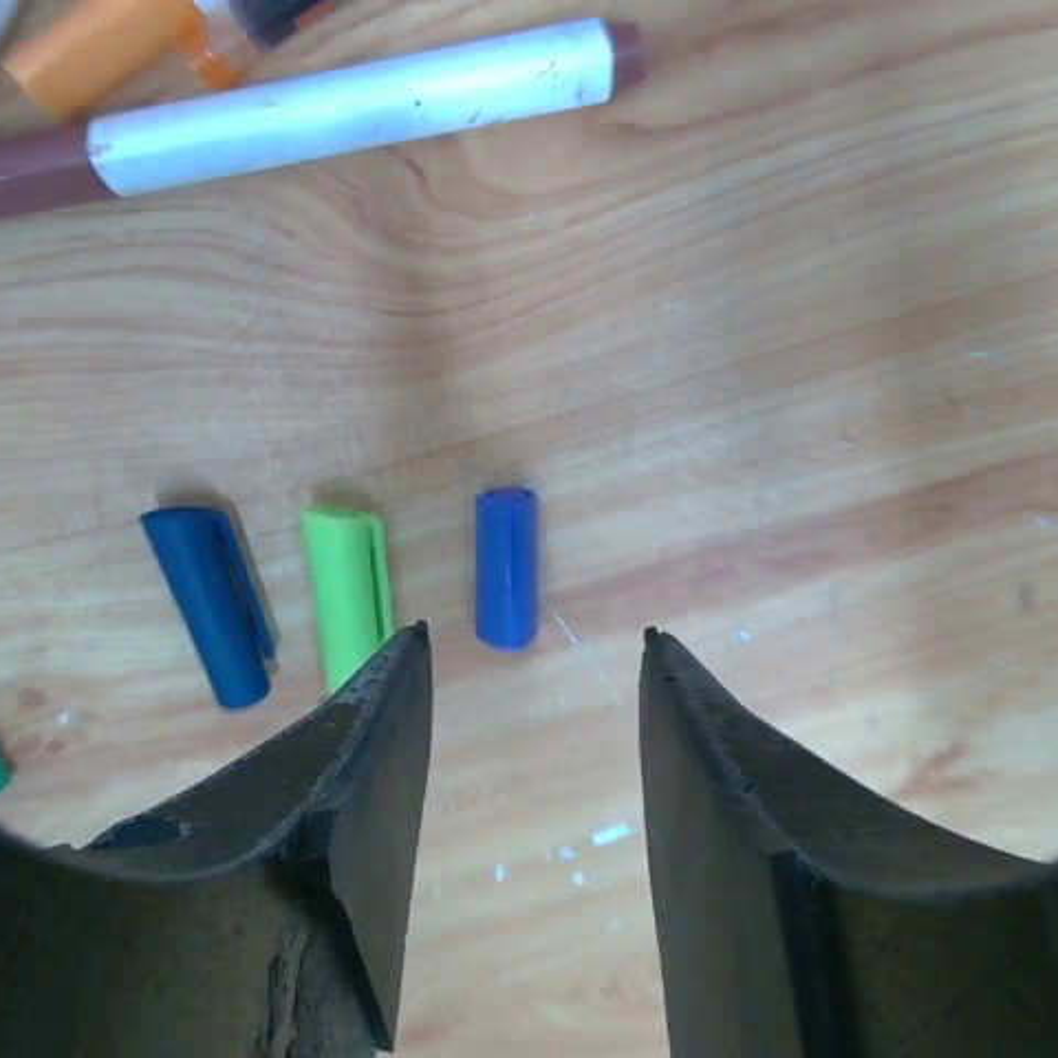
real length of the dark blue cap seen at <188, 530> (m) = 0.04
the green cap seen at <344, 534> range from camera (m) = 0.18
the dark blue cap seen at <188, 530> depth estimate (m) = 0.17
